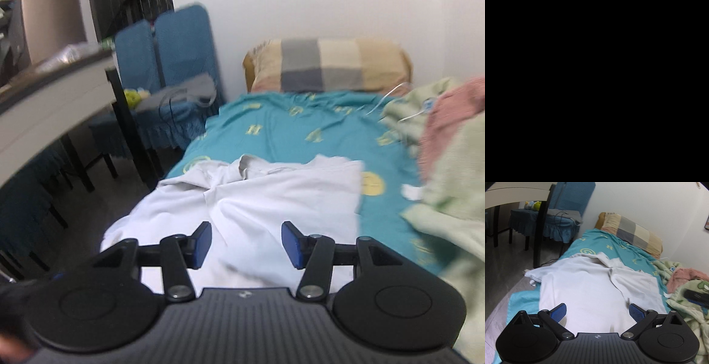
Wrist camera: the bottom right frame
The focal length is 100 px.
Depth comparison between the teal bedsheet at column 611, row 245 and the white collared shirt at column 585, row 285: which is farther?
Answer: The teal bedsheet.
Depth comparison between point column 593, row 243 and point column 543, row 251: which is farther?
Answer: Point column 543, row 251.
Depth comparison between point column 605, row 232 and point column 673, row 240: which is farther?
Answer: Point column 673, row 240.
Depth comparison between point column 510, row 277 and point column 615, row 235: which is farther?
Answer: Point column 615, row 235.
